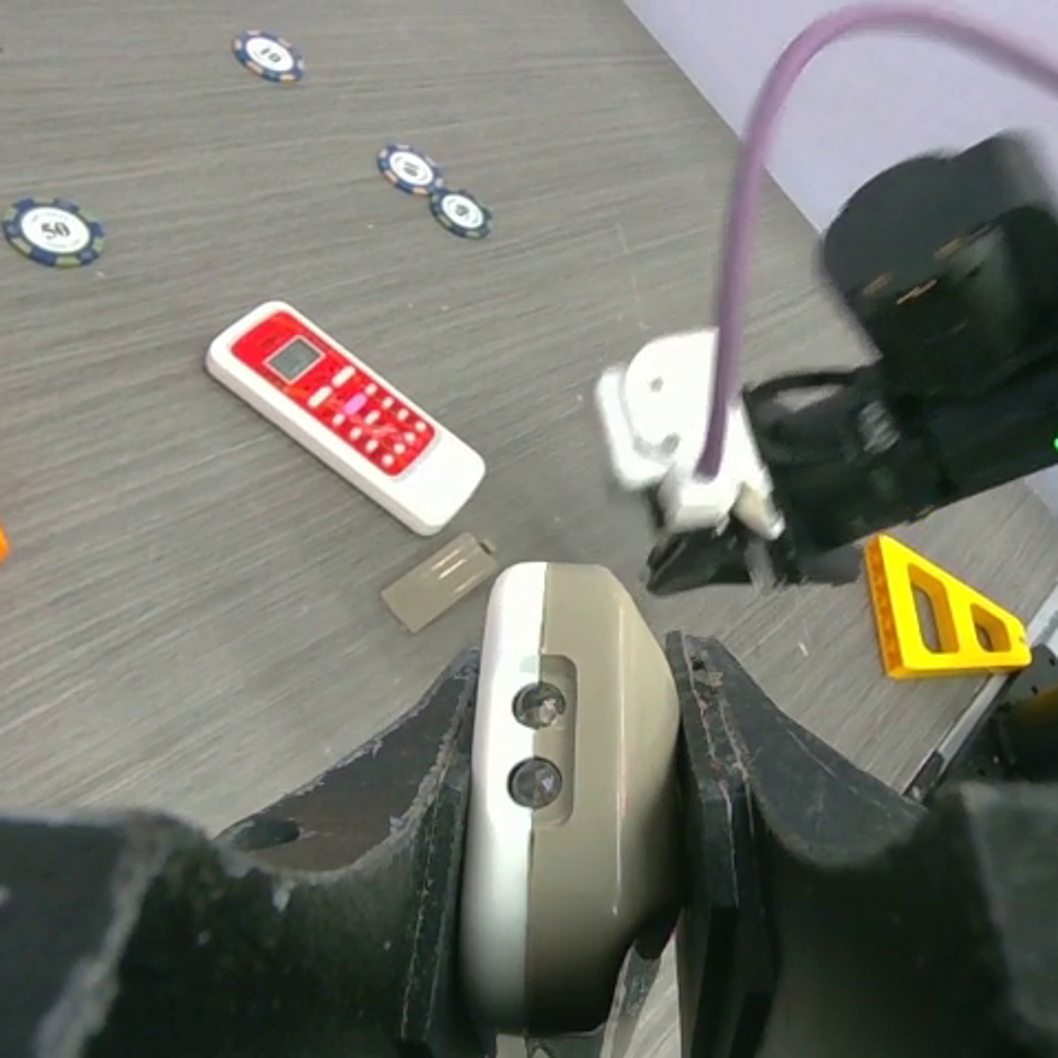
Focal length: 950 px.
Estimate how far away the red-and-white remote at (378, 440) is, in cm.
43.4
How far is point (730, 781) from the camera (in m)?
0.086
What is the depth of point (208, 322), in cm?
45.0
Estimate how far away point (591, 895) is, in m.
0.084
